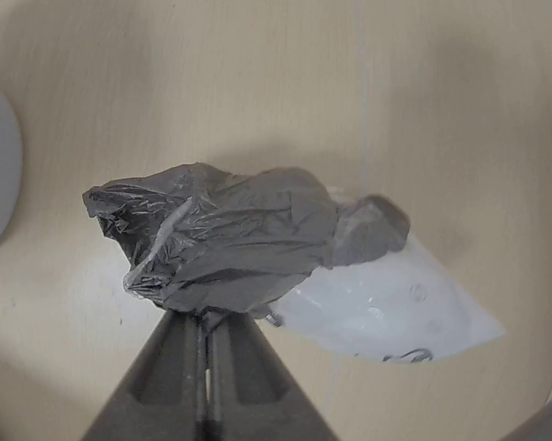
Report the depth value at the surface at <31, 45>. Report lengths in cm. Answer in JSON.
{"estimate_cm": 17.8}
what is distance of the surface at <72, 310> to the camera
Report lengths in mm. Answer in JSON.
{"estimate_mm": 199}
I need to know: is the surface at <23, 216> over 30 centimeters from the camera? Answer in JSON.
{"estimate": false}
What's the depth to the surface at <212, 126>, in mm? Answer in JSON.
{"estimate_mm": 195}
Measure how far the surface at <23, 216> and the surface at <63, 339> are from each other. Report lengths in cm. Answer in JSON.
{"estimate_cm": 11.6}
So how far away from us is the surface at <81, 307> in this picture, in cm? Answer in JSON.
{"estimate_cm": 19.9}
